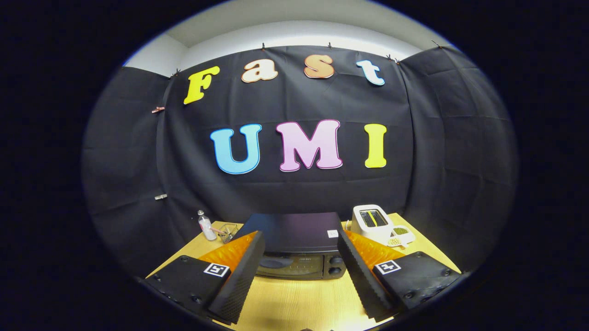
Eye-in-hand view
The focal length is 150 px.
### Please determine how far apart the point at 228,71 and the point at 311,231 are.
A: 121 cm
B: 187 cm
C: 289 cm
D: 446 cm
A

### Measure the point at 320,256 to the point at 185,173, straight line.
A: 167 cm
B: 100 cm
B

### Is the point at 328,223 more remote from the camera than the point at 185,173?
A: No
B: Yes
A

### the point at 332,199 vs the point at 320,256, which is further away
A: the point at 332,199
B: the point at 320,256
A

### delta depth the point at 205,239 vs the point at 311,231?
A: 12 cm
B: 30 cm
C: 19 cm
C

### how far away is the point at 228,71 from the camera in this shot
A: 355 cm
B: 126 cm
C: 75 cm
D: 211 cm
C

